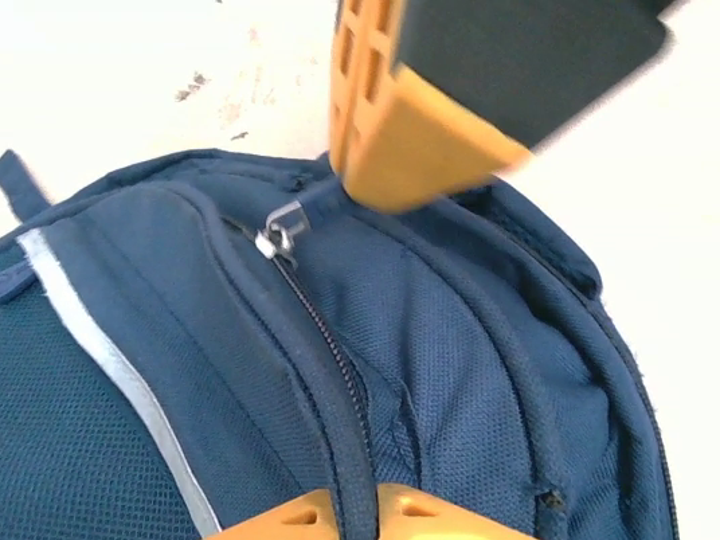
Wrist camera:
Looking down the gripper's axis, the fingertips are behind the bag seen at (203, 341) by 6.2 cm.
Measured sideways from the fingers, the position of the bag seen at (203, 341) is 4.3 cm left.
